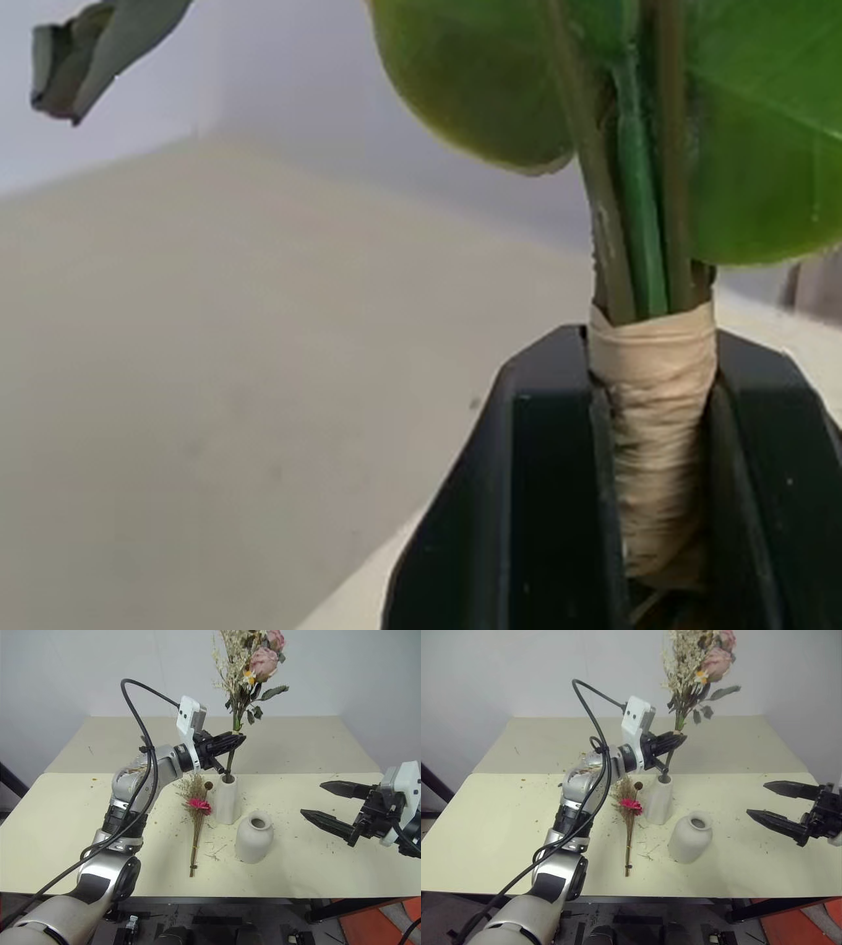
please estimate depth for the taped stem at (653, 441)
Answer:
80 millimetres
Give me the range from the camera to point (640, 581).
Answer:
83 millimetres
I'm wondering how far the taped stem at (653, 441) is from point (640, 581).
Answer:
12 millimetres
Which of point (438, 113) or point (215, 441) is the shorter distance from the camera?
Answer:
Point (438, 113)
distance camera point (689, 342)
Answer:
79 millimetres
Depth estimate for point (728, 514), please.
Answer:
72 millimetres
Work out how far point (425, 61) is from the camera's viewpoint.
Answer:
85 millimetres
